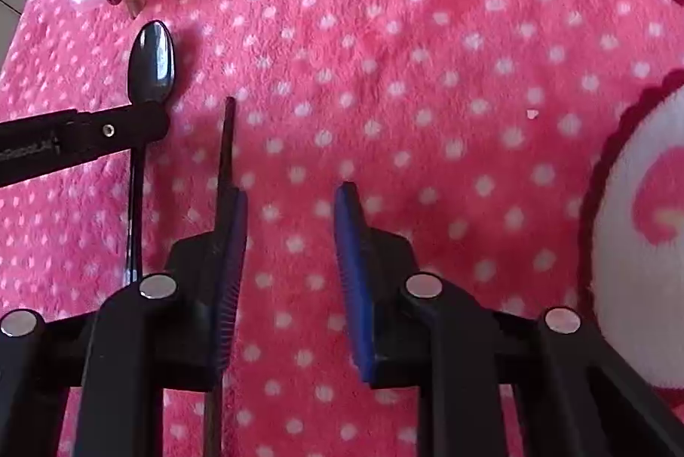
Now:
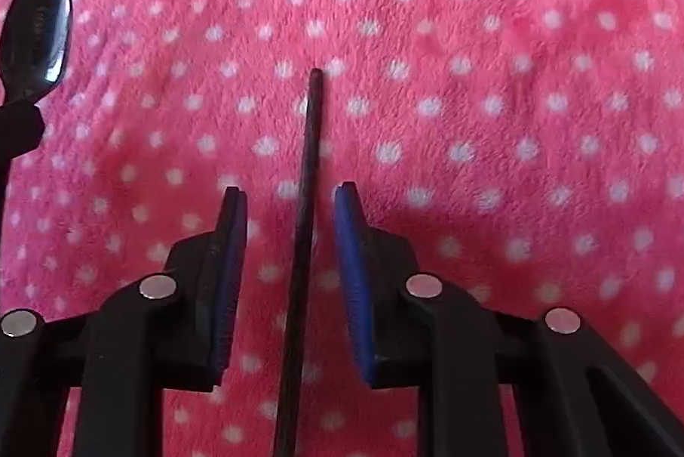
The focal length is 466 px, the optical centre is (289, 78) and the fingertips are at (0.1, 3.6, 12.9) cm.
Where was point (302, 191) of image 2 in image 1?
[219, 182]
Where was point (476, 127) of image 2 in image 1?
[334, 117]
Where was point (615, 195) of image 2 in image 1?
[451, 152]
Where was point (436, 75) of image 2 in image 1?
[307, 86]
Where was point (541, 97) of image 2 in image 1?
[384, 87]
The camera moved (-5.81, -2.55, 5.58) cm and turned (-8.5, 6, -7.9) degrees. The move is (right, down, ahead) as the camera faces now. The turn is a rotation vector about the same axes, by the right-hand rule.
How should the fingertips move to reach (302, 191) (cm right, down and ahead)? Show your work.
Same point in image 1: (219, 182)
Lens distortion: small
Corrected for the turn = (219, 182) rotated by (8.5, -6, 7.9) degrees = (161, 99)
Parallax in x = 161 - 302 = -141 px
Pixels from centre = 161 - 289 = -128 px
Depth = (focal length · move right - pixels from centre · move ahead) / parallax = (466 · (-5.81) - (-128) · 5.58) / (-141) = (-2707.46 - (-714.24)) / (-141) = -1993.22 / (-141) = 14.1 cm
Right of the camera = (x - centre x) · depth / focal length = (302 - 289) · 14.1 / 466 = 0.4 cm
Down from the camera = (y - centre y) · depth / focal length = (191 - 78) · 14.1 / 466 = 3.4 cm
Offset = (right, down, depth) - fingertips = (0.4, 3.4, 14.1) - (0.1, 3.6, 12.9) = (0.3, -0.2, 1.2) cm
Is that point where the fingertips would close? maybe
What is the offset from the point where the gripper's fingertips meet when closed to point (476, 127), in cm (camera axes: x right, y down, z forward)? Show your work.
Same point in image 1: (334, 117)
Lens distortion: small
Corrected for the turn = (334, 117) rotated by (8.5, -6, 7.9) degrees = (284, 50)
Parallax in x = 284 - 476 = -192 px
Pixels from centre = 284 - 289 = -5 px
Depth = (focal length · move right - pixels from centre · move ahead) / parallax = (466 · (-5.81) - (-5) · 5.58) / (-192) = (-2707.46 - (-27.9)) / (-192) = -2679.56 / (-192) = 14.0 cm
Right of the camera ≈ 6.0 cm
Down from the camera ≈ 1.6 cm
Offset = (right, down, depth) - fingertips = (6.0, 1.6, 14.0) - (0.1, 3.6, 12.9) = (5.9, -2.0, 1.1) cm
Is that point where the fingertips would close? no
